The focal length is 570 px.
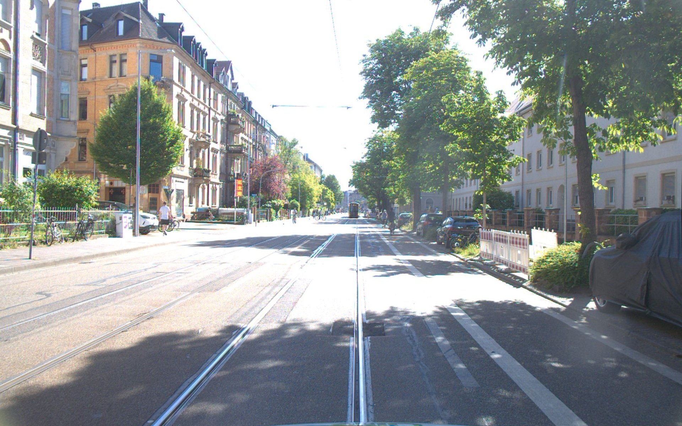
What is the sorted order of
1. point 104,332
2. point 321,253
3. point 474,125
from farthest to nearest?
1. point 474,125
2. point 321,253
3. point 104,332

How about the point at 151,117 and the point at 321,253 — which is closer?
the point at 321,253

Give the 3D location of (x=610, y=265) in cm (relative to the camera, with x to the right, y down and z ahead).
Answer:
(438, 88, 952)

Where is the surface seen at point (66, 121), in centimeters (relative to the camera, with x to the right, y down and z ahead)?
(-1596, -479, 3273)

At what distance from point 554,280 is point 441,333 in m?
6.42

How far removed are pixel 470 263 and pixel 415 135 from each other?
1410cm

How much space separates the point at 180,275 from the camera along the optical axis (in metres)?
13.2

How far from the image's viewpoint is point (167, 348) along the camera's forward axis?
6.28 m

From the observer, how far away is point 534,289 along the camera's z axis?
1258 cm

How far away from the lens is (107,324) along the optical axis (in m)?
7.68

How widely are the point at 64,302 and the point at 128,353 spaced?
13.2 ft

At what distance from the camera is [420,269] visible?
1560 cm

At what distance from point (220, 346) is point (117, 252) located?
591 inches

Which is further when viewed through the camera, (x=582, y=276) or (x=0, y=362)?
(x=582, y=276)

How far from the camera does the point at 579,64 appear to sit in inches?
500

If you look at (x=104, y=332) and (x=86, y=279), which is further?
(x=86, y=279)

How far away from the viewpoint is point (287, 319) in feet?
26.7

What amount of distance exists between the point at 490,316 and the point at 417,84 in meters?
25.5

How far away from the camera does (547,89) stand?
13.3 meters

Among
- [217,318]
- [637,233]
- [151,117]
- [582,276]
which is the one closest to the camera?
[217,318]

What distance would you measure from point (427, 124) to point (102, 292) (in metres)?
24.0

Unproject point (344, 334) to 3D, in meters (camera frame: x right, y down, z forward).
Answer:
(-0.03, 1.49, 7.20)

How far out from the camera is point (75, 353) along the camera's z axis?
619 centimetres
